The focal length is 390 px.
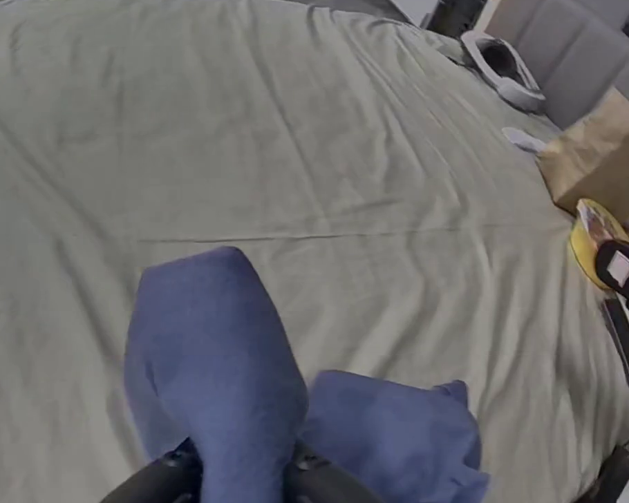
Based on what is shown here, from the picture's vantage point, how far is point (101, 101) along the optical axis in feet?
1.397

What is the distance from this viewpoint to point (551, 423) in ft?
1.223

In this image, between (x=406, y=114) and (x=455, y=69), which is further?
(x=455, y=69)

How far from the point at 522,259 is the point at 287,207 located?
34.9 centimetres

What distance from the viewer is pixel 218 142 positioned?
44.2 centimetres

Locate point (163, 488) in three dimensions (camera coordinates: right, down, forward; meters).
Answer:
(-0.033, 0.054, 0.074)

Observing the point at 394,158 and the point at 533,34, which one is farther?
the point at 533,34

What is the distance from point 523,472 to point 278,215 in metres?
0.369

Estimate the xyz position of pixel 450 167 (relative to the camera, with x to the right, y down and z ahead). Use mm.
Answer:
(215, -131, 591)

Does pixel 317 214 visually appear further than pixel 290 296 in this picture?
Yes

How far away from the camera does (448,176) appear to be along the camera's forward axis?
1.881 ft

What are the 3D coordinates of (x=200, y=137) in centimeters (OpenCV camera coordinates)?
(-13.1, -13.7, 43.9)

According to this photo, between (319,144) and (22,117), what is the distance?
0.381 meters

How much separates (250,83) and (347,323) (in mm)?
392

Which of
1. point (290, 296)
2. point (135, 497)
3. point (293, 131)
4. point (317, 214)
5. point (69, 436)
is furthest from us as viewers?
point (293, 131)

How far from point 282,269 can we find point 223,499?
11.36 inches

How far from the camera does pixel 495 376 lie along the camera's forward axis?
381mm

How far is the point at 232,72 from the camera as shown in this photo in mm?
555

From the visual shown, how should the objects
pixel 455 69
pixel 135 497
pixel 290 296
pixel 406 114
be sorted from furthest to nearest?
pixel 455 69 > pixel 406 114 > pixel 290 296 > pixel 135 497

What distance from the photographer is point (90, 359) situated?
0.251 meters

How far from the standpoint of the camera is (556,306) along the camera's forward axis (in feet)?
1.612

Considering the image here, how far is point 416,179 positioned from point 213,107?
290mm

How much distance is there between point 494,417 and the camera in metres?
0.351
